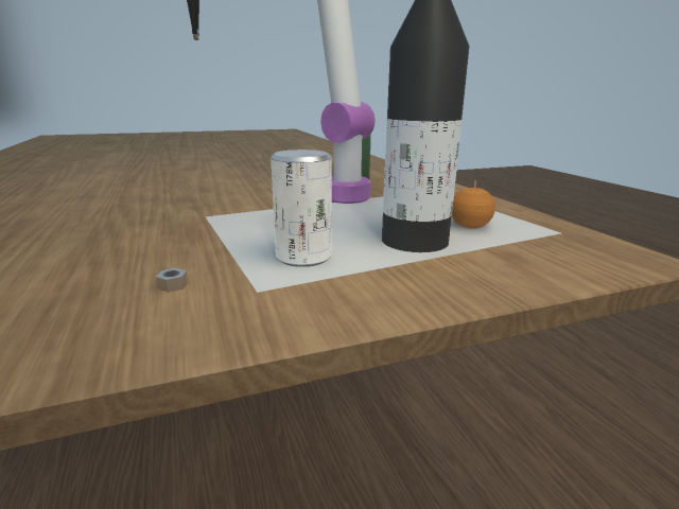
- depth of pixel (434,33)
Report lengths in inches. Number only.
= 18
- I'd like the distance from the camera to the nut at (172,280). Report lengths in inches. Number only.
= 17
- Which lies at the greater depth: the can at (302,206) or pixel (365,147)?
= pixel (365,147)
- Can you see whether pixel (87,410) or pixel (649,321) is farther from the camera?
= pixel (649,321)
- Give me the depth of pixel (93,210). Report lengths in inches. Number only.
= 28
